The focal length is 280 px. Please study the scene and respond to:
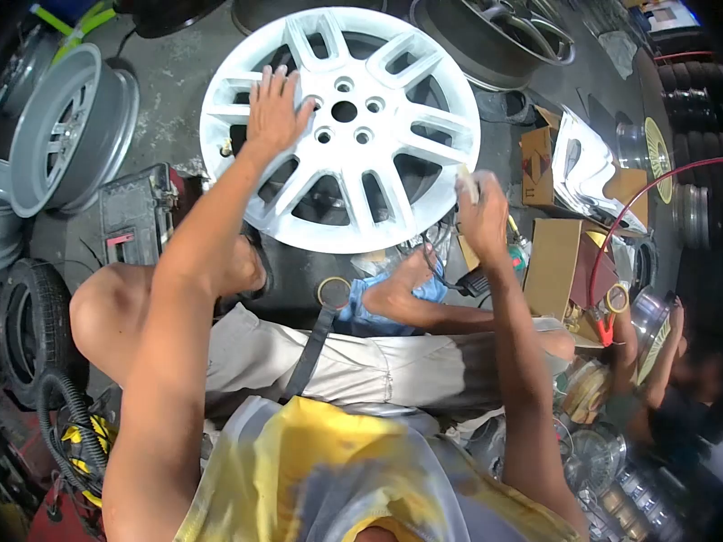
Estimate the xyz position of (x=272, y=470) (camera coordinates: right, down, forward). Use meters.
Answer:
(-0.075, 0.167, 0.179)

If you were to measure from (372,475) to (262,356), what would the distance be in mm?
212

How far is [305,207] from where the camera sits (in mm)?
664

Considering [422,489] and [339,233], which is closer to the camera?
[422,489]

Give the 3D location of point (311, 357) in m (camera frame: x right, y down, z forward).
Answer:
(-0.068, 0.118, 0.361)

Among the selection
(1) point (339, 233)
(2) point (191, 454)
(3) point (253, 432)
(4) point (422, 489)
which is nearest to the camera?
(2) point (191, 454)

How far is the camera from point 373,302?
0.660 metres

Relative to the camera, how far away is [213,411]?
10.50 inches

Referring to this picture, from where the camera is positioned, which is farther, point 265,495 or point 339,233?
point 339,233

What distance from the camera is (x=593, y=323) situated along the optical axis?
75.1 centimetres

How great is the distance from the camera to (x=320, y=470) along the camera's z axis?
0.720ft

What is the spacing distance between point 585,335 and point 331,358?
0.972 meters

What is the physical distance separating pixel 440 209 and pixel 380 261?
269 millimetres

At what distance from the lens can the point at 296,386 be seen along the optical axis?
0.325 metres

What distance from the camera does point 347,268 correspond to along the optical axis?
2.310 feet

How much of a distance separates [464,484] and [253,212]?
0.503 m

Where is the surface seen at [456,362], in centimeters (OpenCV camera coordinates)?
(14.5, 13.7, 38.9)

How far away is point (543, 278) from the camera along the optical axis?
0.683 m

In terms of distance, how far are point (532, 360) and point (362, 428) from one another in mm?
243

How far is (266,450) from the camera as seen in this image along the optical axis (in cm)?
20.0

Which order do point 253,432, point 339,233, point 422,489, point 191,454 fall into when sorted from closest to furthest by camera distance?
point 191,454, point 422,489, point 253,432, point 339,233

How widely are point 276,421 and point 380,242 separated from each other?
323mm
